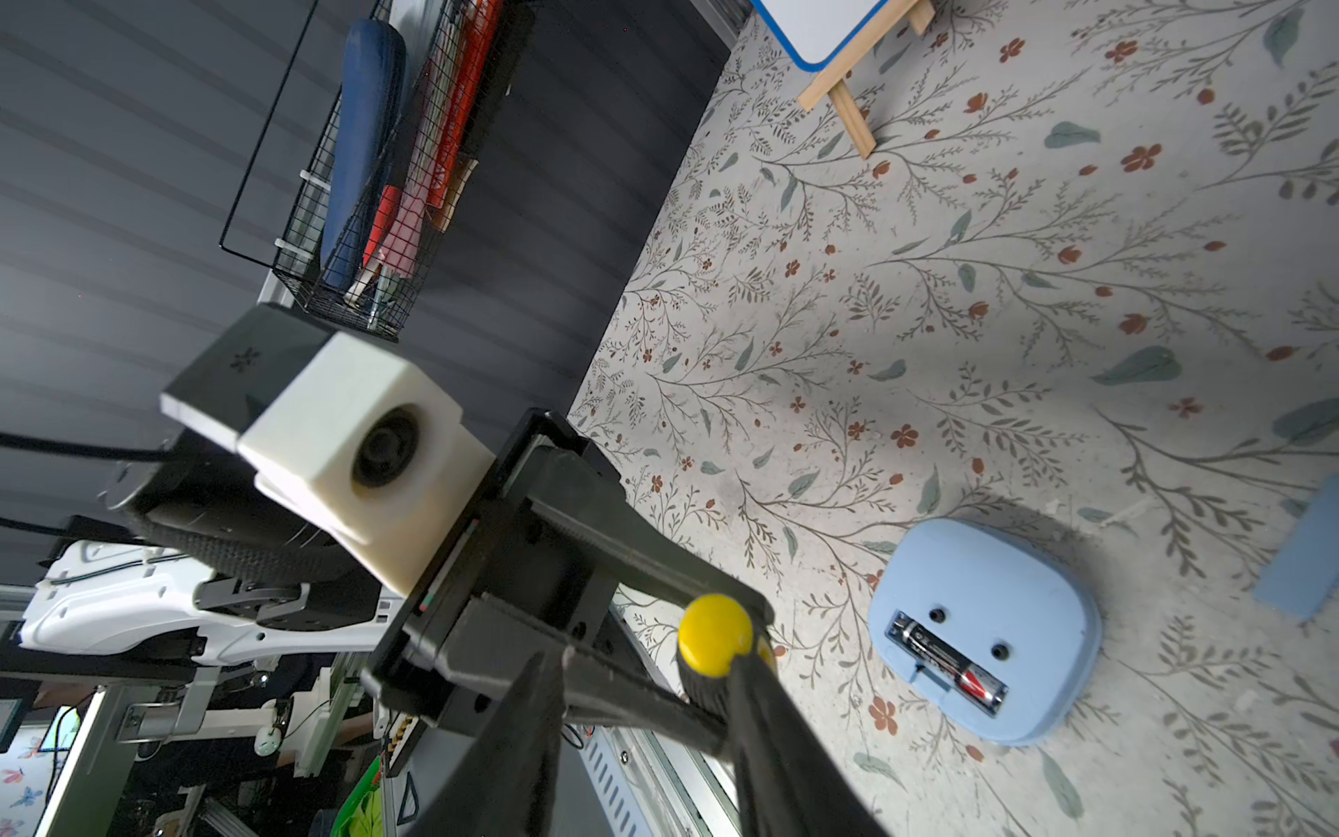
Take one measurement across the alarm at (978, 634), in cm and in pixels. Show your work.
Physical size ≈ 9.2 cm
Opposite edges: (932, 702), (1036, 551)
Size in pixels = √((1036 − 932)² + (702 − 551)²) = 183 px
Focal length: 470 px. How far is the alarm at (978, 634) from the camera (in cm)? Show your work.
Distance from the camera = focal length × physical size / size in pixels = 470 × 9.2 / 183 = 23.6 cm
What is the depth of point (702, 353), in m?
0.533
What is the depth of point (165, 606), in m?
0.268
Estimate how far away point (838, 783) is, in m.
0.062
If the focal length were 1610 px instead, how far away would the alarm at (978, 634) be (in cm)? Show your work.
Distance from the camera = focal length × physical size / size in pixels = 1610 × 9.2 / 183 = 80.9 cm
